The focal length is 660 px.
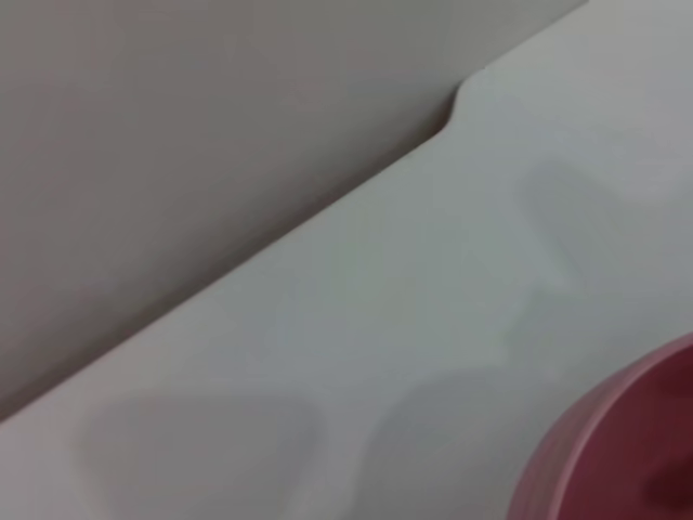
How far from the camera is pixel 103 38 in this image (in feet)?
0.791

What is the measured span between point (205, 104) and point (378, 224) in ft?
0.409

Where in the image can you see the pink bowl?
(617, 456)

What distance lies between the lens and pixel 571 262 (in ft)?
1.213

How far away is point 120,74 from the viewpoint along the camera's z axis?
0.257 m

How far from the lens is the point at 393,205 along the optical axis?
1.267 feet

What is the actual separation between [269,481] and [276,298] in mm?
95

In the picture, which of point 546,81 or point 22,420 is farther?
point 546,81

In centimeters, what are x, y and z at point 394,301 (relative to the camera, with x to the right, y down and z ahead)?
(2.9, 2.1, 34.9)

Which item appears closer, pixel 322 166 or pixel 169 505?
pixel 169 505

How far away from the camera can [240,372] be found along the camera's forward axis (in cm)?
32.2

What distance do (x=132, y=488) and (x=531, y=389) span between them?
0.191 metres

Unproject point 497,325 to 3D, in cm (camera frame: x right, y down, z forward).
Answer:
(8.2, 3.3, 34.4)

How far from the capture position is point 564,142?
42.0cm

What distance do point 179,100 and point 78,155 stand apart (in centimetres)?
4.8

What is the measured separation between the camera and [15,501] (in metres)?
0.285

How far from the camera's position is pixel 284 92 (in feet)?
1.083
